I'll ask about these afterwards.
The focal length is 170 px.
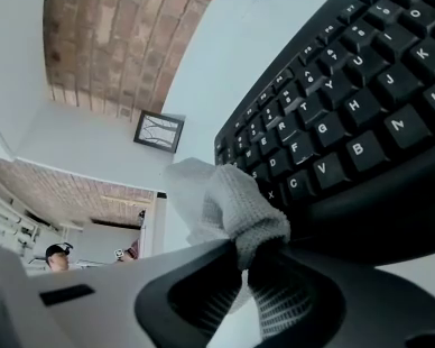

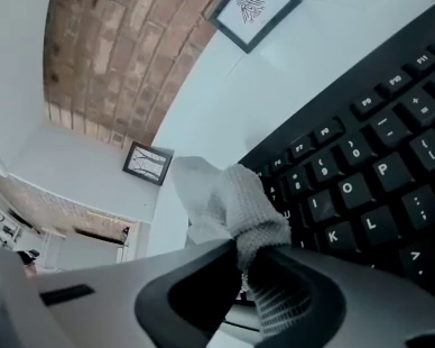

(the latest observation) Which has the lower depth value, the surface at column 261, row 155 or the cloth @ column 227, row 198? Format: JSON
{"value": "cloth @ column 227, row 198"}
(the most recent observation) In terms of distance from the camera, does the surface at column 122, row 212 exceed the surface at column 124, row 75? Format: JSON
{"value": true}
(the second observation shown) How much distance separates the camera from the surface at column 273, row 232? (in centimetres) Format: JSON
{"value_cm": 9.6}
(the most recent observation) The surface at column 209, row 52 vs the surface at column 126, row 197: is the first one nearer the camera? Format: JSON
{"value": true}
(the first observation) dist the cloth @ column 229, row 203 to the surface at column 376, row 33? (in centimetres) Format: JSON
{"value_cm": 12.9}
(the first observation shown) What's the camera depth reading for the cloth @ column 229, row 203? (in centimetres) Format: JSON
{"value_cm": 10.8}
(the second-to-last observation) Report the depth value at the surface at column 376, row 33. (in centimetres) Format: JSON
{"value_cm": 4.4}
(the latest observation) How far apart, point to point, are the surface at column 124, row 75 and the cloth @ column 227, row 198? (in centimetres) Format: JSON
{"value_cm": 55.9}
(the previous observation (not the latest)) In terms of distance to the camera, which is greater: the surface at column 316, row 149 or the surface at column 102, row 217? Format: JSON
{"value": "surface at column 102, row 217"}
